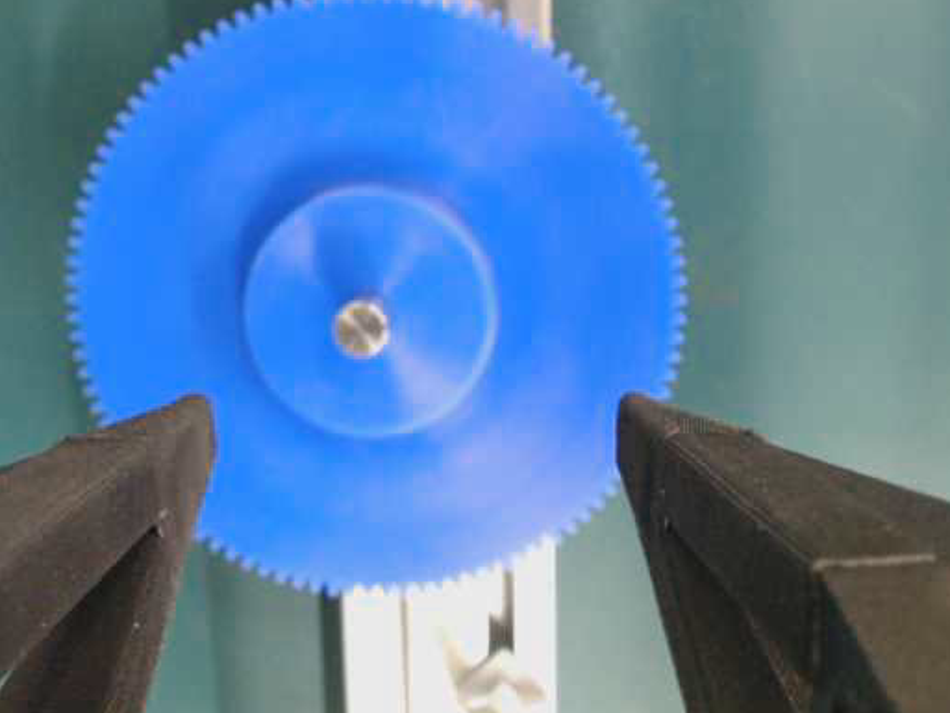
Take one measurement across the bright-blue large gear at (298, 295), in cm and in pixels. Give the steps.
Real size ≈ 15.0 cm
Endpoints: (72, 319), (678, 255)
Size in pixels = sqrt((678 - 72)^2 + (319 - 255)^2) = 609 px
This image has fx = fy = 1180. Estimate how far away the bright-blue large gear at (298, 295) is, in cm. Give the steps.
Depth = focal length * real size / size in pixels = 1180 * 15.0 / 609 = 29.1 cm
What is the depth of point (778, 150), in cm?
32.9
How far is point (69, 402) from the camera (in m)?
0.347
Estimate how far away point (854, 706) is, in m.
0.089
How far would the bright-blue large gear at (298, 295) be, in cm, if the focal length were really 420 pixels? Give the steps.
Depth = focal length * real size / size in pixels = 420 * 15.0 / 609 = 10.3 cm
